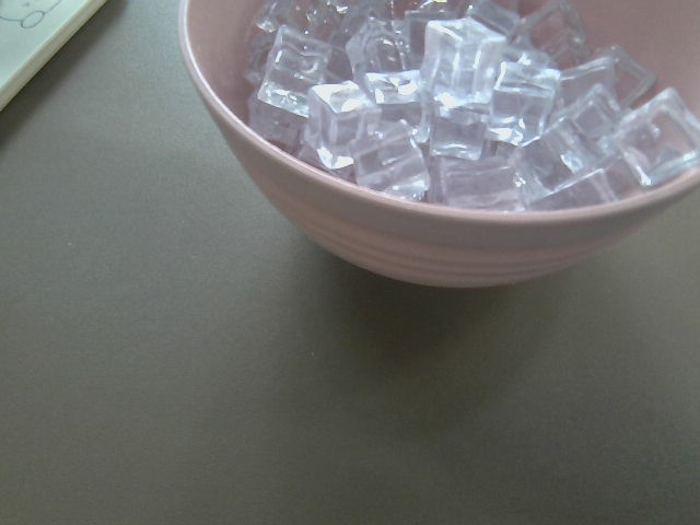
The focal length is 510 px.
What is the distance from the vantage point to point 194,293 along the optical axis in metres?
0.226

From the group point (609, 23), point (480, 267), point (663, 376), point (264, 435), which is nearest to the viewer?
point (480, 267)

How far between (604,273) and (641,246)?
0.029 metres

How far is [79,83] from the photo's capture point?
28.8cm

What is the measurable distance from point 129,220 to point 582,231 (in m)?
0.197

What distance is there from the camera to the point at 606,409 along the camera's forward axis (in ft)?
0.691

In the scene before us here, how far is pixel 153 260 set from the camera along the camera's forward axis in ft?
0.765

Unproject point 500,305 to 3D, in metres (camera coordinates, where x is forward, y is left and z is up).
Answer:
(0.232, -0.068, -0.018)

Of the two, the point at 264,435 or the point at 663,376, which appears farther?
the point at 663,376

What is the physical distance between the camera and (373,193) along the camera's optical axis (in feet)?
0.485

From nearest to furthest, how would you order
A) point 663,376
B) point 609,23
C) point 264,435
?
point 264,435
point 663,376
point 609,23

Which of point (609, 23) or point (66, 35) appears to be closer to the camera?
point (609, 23)

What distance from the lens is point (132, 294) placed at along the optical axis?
0.738ft

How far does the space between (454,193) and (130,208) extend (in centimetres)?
15.4

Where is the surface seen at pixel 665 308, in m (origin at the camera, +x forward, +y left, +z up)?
(0.237, -0.147, -0.020)

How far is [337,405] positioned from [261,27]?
173 millimetres

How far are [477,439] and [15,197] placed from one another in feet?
0.790

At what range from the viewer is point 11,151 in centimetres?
26.1

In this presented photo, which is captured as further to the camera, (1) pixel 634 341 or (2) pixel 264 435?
(1) pixel 634 341

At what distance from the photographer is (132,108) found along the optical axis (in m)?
0.280

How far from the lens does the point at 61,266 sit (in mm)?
230

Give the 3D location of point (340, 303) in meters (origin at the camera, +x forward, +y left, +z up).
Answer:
(0.228, 0.004, -0.017)

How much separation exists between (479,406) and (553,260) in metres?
0.070
